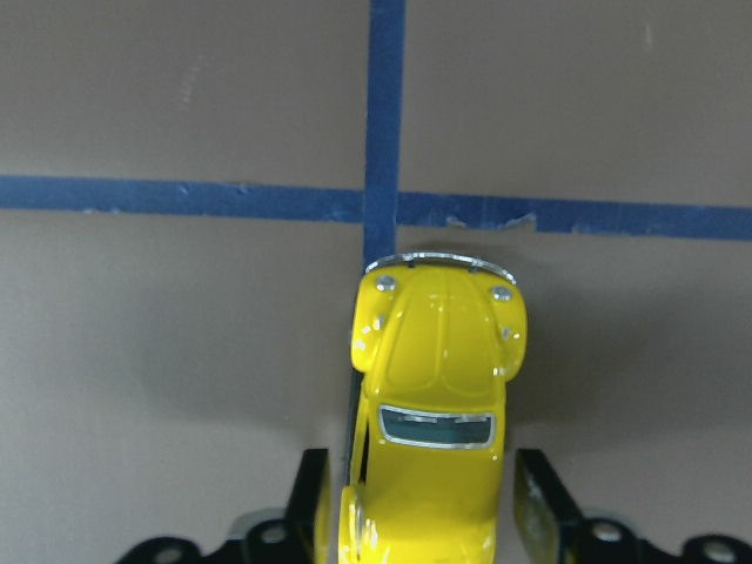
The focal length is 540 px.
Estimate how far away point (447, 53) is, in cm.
15.5
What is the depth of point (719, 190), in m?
0.162
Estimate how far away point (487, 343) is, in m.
0.137
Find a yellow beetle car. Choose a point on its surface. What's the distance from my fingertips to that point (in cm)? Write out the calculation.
Where the fingertips would meet: pixel (421, 479), depth ≈ 16.0 cm
Yellow beetle car: pixel (440, 326), depth ≈ 13.7 cm
Ahead = object depth - fingertip depth = 13.7 - 16.0 = -2.3 cm
Right of the fingertips ≈ 0.3 cm
Down from the fingertips ≈ -4.7 cm
Distance = √(ahead² + right² + down²) = √((-2.3)² + 0.3² + (-4.7)²) = 5.2 cm
